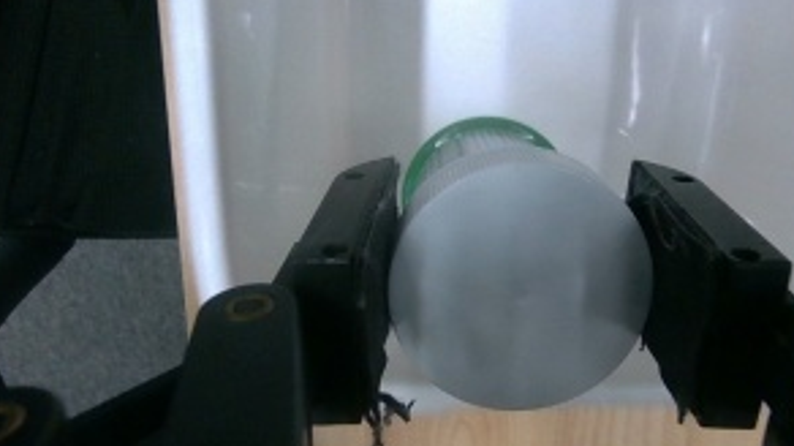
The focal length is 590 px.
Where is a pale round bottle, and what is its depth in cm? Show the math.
Location: (518, 305)
Opposite edges: (396, 250), (652, 283)
Size in pixels = √((652 - 396)² + (283 - 250)²) = 258 px
Real size ≈ 3.8 cm
Distance = focal length · real size / size in pixels = 590 · 3.8 / 258 = 8.7 cm
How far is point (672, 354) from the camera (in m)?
0.08
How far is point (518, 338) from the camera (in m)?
0.09
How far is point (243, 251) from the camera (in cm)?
25.9
